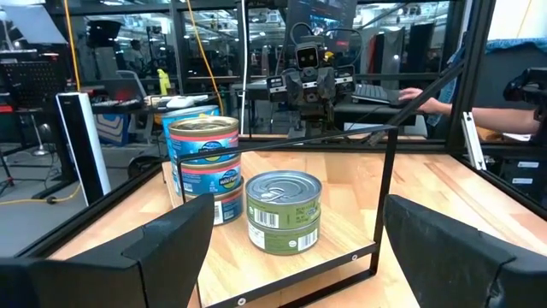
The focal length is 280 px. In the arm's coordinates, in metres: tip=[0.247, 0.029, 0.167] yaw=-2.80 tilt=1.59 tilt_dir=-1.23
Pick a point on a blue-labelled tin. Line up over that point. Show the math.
Blue-labelled tin: pixel (215, 178)
Spot straight below the gripper: below the picture
Offset right in the picture ≈ -0.084 m
Offset up in the picture ≈ 0.208 m
Picture right, in the arm's axes = (cos(yaw), sin(yaw)) = (cos(-2.80), sin(-2.80)) = (-0.942, -0.335)
Picture up, in the arm's axes = (-sin(yaw), cos(yaw)) = (0.335, -0.942)
Move = offset right × picture right + offset up × picture up = -0.084 × (-0.942, -0.335) + 0.208 × (0.335, -0.942) = (0.149, -0.168) m
Target = tip + move = (0.247, 0.029) + (0.149, -0.168) = (0.396, -0.139) m
Distance to move = √(0.149² + (-0.168)²) = 0.225 m
Lined up before the move (within 0.02 m)? 0.225 ≥ 0.02, so no
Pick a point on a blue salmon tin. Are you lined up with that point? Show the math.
Blue salmon tin: pixel (228, 201)
Spot straight below the gripper: below the picture
Offset right in the picture ≈ -0.073 m
Offset up in the picture ≈ 0.218 m
Picture right, in the arm's axes = (cos(yaw), sin(yaw)) = (cos(-2.80), sin(-2.80)) = (-0.942, -0.335)
Picture up, in the arm's axes = (-sin(yaw), cos(yaw)) = (0.335, -0.942)
Move = offset right × picture right + offset up × picture up = -0.073 × (-0.942, -0.335) + 0.218 × (0.335, -0.942) = (0.142, -0.181) m
Target = tip + move = (0.247, 0.029) + (0.142, -0.181) = (0.389, -0.152) m
Distance to move = √(0.142² + (-0.181)²) = 0.230 m
Lined up (within 0.02 m)? 0.230 ≥ 0.02, so no
